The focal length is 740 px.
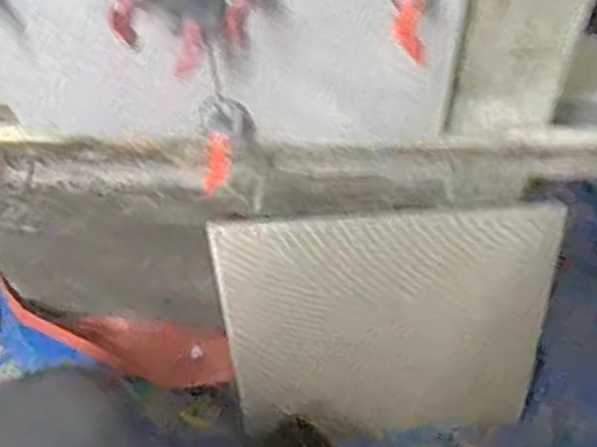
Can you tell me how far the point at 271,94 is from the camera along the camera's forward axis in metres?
0.491

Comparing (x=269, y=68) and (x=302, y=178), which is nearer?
(x=269, y=68)

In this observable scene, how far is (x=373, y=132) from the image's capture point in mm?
526

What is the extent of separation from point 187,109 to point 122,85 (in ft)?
0.146

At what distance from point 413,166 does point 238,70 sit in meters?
0.167

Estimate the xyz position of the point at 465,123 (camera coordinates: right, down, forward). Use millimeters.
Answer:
(118, -70, 524)

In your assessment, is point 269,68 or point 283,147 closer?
point 269,68

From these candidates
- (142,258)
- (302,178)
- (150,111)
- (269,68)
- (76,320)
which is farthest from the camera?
(76,320)

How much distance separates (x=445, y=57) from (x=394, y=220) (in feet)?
0.641

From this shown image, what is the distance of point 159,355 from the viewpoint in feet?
2.615

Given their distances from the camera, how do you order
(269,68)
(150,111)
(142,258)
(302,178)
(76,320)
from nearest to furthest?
(269,68) < (150,111) < (302,178) < (142,258) < (76,320)

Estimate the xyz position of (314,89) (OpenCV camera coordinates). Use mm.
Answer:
(11, -88, 490)

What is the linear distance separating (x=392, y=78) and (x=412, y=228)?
0.598 ft

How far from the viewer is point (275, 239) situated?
63.3 cm

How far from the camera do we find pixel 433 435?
31.38 inches

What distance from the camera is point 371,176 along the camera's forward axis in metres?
0.577

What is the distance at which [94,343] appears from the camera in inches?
32.64

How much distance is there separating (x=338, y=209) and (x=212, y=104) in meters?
0.163

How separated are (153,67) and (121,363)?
1.448 ft

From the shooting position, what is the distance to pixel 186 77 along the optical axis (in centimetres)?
47.4

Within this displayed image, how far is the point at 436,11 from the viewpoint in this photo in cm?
42.0

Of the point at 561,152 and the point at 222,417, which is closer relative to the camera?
the point at 561,152

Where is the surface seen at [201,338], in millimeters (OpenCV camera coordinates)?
(-104, 124, 798)
